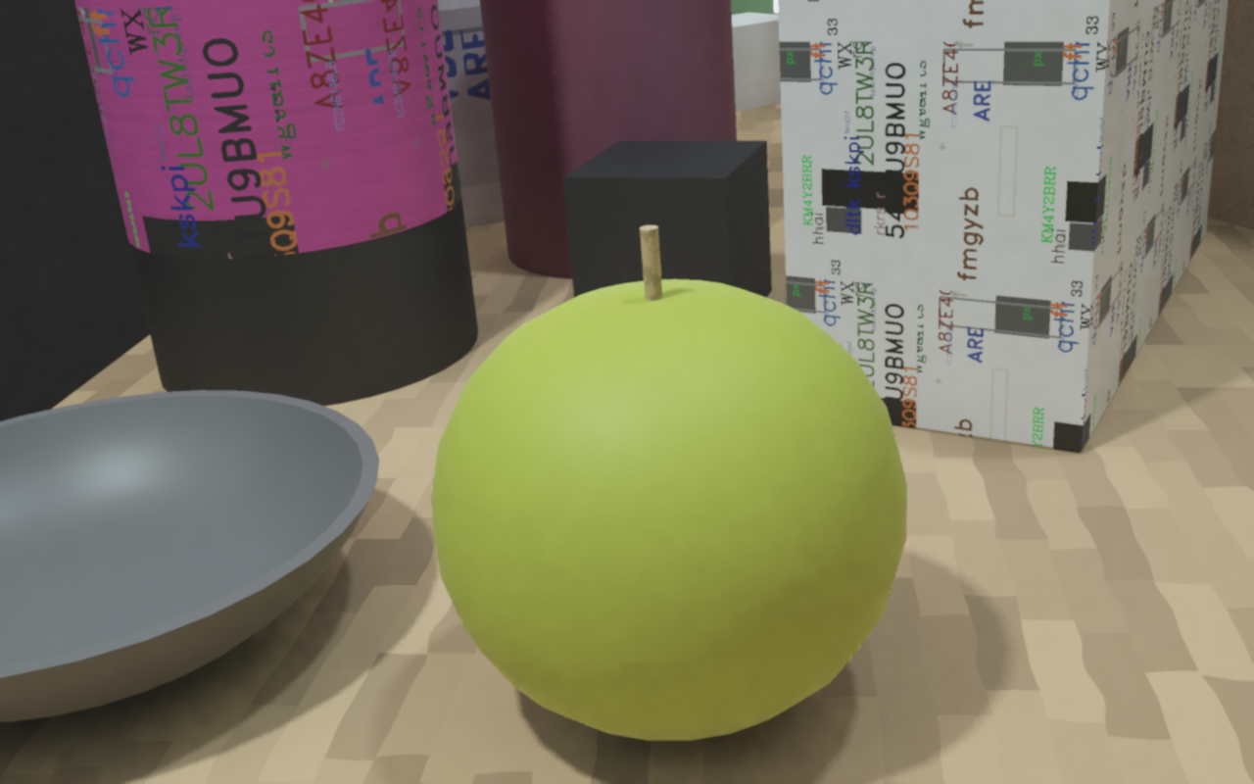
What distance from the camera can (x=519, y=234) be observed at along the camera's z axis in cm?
42.3

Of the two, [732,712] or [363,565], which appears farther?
[363,565]

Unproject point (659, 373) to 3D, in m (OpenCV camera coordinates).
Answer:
(0.004, -0.002, 0.168)

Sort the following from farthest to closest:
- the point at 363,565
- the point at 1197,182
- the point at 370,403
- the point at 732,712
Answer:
the point at 1197,182
the point at 370,403
the point at 363,565
the point at 732,712

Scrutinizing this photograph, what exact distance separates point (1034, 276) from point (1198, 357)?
79 millimetres

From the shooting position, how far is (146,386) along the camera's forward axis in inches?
13.87

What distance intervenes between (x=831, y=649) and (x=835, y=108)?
0.136m

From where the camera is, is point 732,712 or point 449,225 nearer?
point 732,712

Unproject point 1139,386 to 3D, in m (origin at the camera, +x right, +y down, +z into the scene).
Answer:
(0.119, -0.001, 0.303)

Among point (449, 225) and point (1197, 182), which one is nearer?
point (449, 225)

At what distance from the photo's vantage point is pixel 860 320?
28.7 cm

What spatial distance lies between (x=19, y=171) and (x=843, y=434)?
0.667 metres

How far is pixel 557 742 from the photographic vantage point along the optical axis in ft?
0.645

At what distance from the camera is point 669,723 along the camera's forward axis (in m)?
0.175

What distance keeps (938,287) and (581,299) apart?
0.365 feet

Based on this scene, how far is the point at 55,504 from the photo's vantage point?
0.873ft

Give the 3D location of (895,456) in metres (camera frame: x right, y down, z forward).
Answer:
(0.038, 0.009, 0.183)

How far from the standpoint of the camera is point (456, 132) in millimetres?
470

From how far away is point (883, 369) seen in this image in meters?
0.289

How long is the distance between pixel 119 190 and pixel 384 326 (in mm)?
75

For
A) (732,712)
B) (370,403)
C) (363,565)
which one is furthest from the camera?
(370,403)

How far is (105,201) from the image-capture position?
0.805 metres

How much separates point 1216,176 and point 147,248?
323 millimetres
